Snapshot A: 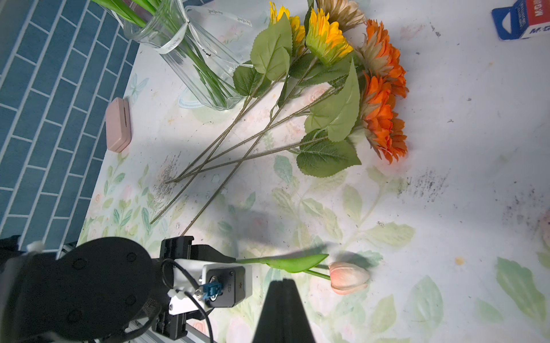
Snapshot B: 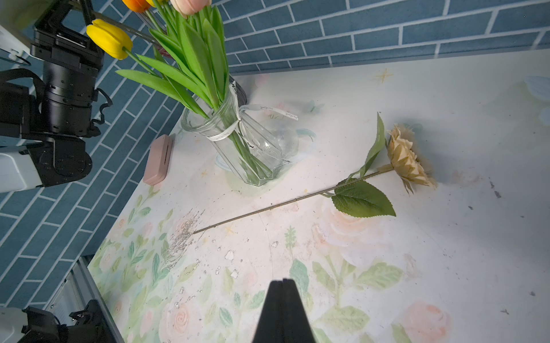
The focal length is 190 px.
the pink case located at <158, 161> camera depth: 59 centimeters
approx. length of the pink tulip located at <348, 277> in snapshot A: 5 centimeters
